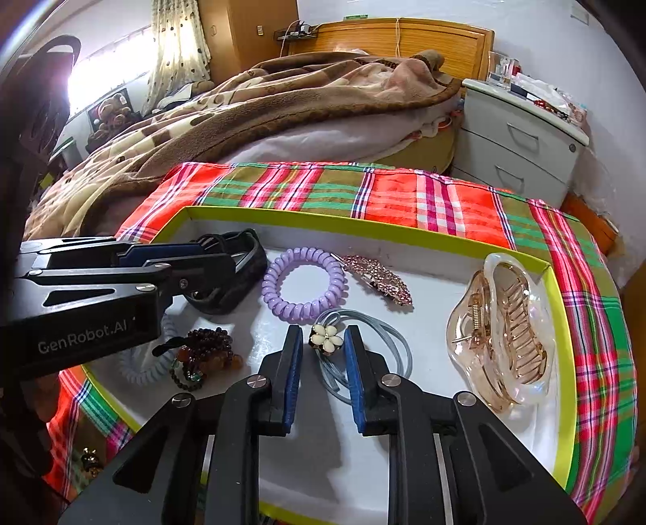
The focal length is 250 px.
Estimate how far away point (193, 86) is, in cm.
150.1
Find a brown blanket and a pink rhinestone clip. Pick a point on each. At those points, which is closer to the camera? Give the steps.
Brown blanket: pixel (283, 101), depth ~ 41.0 cm
Pink rhinestone clip: pixel (380, 281), depth ~ 14.7 cm
Depths: 14.7 < 41.0
Answer: pink rhinestone clip
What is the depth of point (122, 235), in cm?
21.1
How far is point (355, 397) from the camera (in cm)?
7.5
